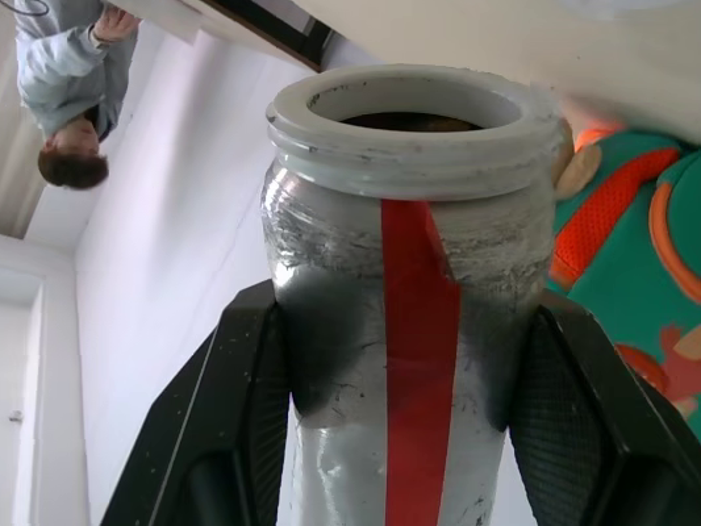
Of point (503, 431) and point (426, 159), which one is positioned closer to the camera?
point (426, 159)

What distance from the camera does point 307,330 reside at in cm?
7.6

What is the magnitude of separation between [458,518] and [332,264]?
54mm

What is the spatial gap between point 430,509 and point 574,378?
3.7 cm

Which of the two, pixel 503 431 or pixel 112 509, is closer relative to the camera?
pixel 112 509

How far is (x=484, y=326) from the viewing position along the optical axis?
70 millimetres

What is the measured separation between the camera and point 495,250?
0.065m

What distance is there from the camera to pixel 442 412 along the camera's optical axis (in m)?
0.076

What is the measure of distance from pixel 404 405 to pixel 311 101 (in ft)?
0.152

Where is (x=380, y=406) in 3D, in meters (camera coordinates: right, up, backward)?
(0.004, -0.021, -0.076)

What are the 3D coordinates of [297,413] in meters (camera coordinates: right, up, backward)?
(-0.009, -0.027, -0.092)

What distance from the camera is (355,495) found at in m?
0.086

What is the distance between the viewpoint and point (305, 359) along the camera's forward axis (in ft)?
0.261

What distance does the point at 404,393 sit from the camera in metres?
0.074

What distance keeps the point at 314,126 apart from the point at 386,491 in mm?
59

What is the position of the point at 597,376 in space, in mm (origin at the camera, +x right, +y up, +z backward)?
(31, -14, -65)

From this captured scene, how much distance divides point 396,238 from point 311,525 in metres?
0.065

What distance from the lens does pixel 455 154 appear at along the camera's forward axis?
6.0 centimetres

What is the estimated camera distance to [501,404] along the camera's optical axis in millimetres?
82

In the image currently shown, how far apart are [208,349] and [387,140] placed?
0.037 meters
